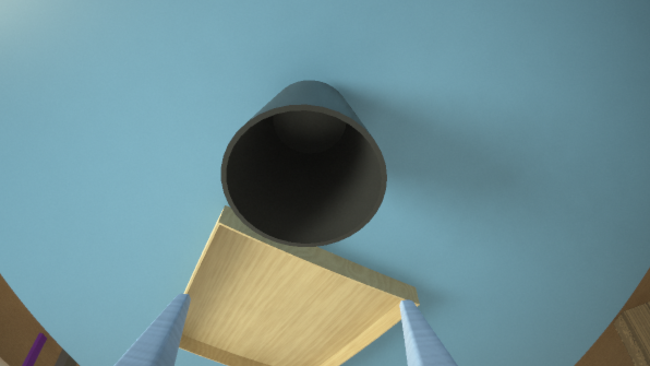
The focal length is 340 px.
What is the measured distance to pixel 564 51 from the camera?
22.0cm

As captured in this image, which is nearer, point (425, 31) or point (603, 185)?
point (425, 31)

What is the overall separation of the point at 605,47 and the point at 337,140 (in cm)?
26.4

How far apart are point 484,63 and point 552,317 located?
17.01 inches

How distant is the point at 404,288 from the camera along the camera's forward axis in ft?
1.149

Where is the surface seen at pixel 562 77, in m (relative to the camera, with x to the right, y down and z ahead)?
(0.205, -0.092, 0.232)

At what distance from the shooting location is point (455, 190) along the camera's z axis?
0.294m

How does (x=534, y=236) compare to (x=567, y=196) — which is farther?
(x=534, y=236)

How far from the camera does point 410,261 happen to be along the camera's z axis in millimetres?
341

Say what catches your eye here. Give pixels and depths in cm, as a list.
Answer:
- cup [304,168]: 25.4 cm
- tray [284,305]: 37.6 cm

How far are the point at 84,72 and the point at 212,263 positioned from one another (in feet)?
0.756

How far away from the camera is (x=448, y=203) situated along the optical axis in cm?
30.1

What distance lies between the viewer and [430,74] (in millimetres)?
238

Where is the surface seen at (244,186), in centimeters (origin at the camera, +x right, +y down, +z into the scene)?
(-4.8, 0.2, 19.9)

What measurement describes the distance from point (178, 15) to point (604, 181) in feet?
1.462

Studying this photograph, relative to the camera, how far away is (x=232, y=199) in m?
0.184

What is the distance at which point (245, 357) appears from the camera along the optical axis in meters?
0.450

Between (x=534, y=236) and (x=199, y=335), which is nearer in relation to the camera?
(x=534, y=236)
